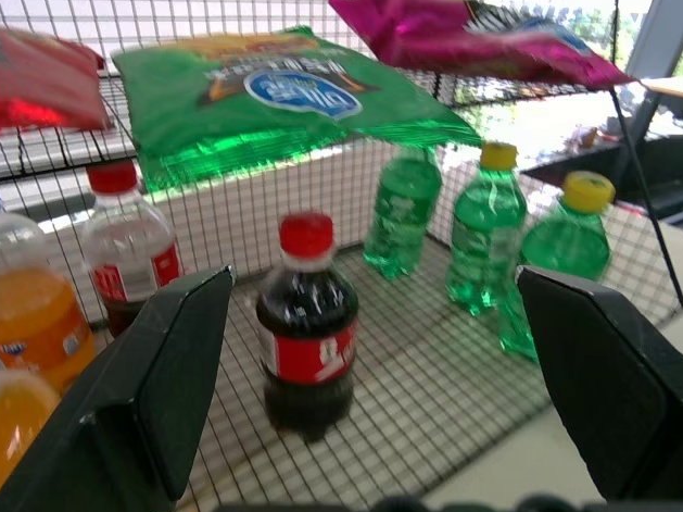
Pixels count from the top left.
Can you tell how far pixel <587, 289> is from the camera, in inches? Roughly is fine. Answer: 3 inches
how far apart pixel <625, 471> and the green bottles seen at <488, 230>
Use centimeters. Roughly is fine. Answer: 30 centimeters
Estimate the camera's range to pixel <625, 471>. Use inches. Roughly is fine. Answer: 3 inches
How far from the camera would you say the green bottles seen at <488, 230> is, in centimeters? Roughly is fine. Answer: 35 centimeters
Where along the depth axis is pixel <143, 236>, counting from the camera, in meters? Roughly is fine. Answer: 0.29 meters
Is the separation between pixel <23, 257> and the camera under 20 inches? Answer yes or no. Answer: yes
